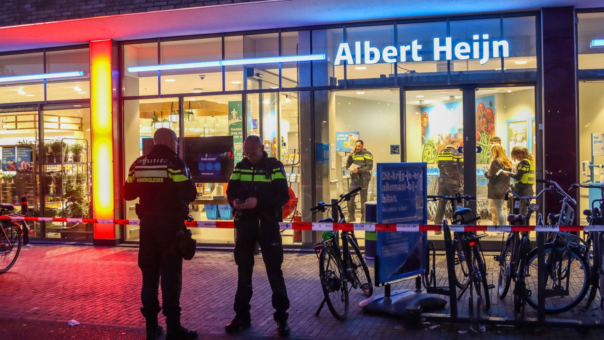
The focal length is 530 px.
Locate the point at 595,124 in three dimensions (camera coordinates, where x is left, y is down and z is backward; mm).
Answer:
(-5395, -829, -9766)

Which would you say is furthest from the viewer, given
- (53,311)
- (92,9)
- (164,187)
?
(92,9)

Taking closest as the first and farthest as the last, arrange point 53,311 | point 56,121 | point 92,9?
point 53,311 < point 92,9 < point 56,121

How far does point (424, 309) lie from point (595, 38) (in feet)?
20.9

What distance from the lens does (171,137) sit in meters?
5.48

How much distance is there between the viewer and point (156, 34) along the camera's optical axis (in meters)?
10.6

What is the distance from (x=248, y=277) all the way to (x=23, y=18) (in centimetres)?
745

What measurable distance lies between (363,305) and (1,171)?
9899mm

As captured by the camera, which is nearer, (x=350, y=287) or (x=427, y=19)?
(x=350, y=287)

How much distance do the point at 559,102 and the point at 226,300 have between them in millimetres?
6523

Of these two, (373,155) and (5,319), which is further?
(373,155)

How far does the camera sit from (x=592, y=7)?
30.1 ft

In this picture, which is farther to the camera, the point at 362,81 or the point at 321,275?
the point at 362,81

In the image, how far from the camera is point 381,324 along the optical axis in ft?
18.3

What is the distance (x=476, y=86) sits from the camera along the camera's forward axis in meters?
9.67

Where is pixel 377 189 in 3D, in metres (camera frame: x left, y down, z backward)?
(-0.83, 0.22, -5.86)

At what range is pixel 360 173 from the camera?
10438mm

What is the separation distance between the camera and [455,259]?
6562mm

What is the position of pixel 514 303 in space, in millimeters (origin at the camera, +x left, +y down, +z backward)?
(-2242, 1402, -5609)

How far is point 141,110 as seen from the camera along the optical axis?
11.3 meters

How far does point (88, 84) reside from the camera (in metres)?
11.4

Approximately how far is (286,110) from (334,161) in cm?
137

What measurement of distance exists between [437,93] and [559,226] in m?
4.75
